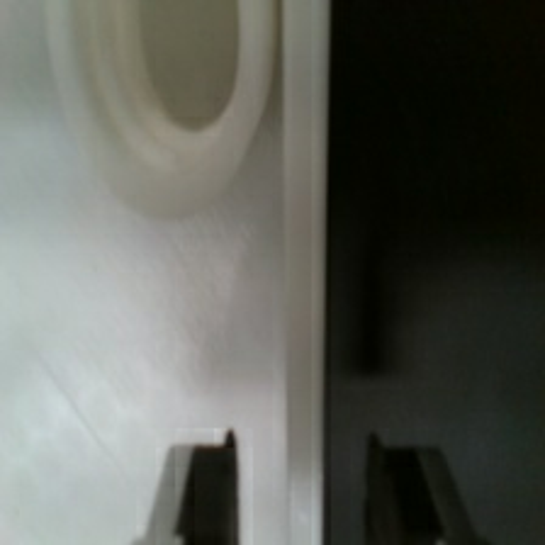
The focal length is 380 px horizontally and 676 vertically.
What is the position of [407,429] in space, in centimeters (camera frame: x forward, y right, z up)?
(11.0, 3.7, -2.6)

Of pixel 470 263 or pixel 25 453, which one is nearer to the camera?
pixel 470 263

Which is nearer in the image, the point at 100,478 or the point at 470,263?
the point at 470,263

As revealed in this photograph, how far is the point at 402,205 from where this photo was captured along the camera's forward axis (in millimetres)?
98

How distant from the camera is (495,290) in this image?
100 millimetres

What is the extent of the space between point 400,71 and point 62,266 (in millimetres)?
96

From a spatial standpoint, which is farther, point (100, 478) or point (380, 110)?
point (100, 478)

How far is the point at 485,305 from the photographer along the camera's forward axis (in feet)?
0.332

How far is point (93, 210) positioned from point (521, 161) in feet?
0.359

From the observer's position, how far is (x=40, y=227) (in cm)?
10.7

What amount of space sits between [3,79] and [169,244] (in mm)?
48

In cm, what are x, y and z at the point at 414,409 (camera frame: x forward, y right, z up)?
(10.8, 3.9, -2.2)

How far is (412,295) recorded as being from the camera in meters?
0.102

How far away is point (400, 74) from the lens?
0.302ft

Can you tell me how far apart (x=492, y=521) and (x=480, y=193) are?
2.21 inches

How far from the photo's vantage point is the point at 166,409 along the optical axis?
0.379 ft

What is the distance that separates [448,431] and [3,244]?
12.9 cm

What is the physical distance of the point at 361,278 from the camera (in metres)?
0.103

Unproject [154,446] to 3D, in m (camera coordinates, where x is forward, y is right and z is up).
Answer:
(0.118, -0.037, -0.031)

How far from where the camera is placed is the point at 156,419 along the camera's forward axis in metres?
0.117

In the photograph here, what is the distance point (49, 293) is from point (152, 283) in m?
0.031
